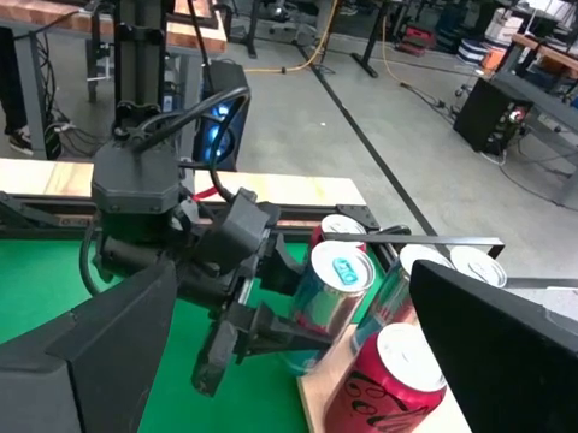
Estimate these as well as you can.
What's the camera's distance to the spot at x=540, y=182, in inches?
Roughly 123.2 inches
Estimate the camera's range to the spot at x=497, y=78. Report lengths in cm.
Roughly 316.7 centimetres
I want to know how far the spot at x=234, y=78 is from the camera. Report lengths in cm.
Roughly 199.9 centimetres
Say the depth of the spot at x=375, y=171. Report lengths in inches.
Roughly 105.0 inches
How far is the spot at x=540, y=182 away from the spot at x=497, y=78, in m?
Roughly 0.874 metres
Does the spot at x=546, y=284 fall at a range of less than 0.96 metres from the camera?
Nope
